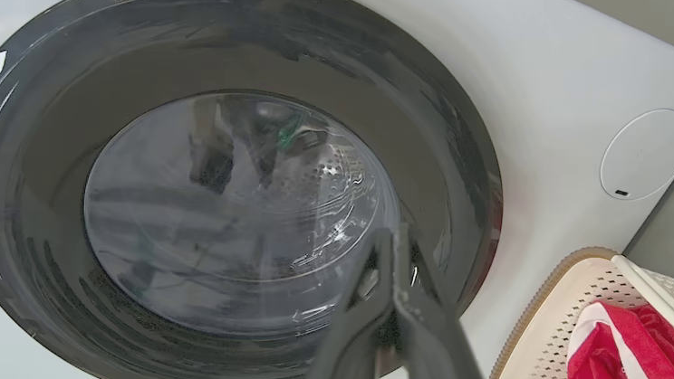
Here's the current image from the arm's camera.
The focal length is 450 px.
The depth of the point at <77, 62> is 318 millimeters.
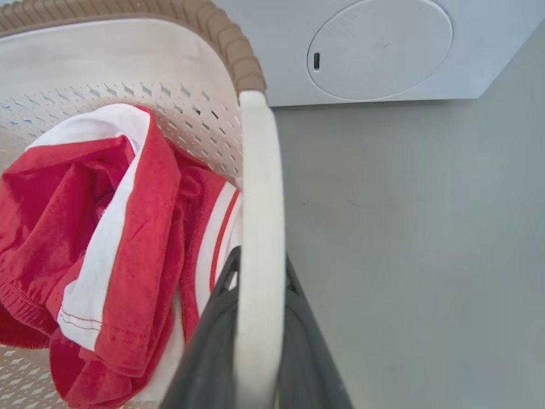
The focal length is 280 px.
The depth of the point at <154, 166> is 166 millimeters.
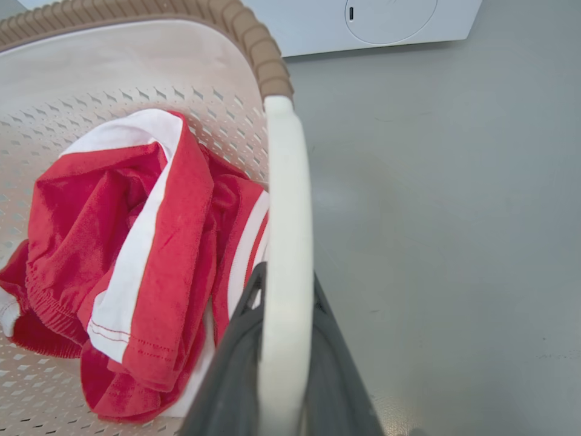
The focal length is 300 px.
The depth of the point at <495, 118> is 398 millimeters.
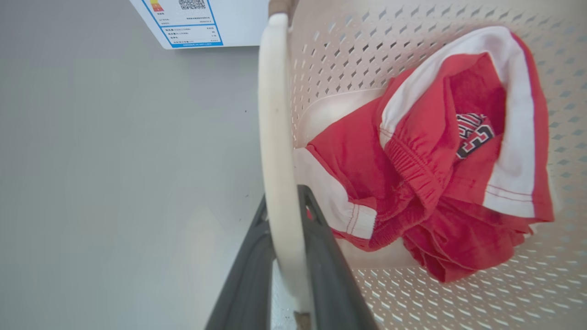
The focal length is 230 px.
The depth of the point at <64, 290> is 217 millimeters.
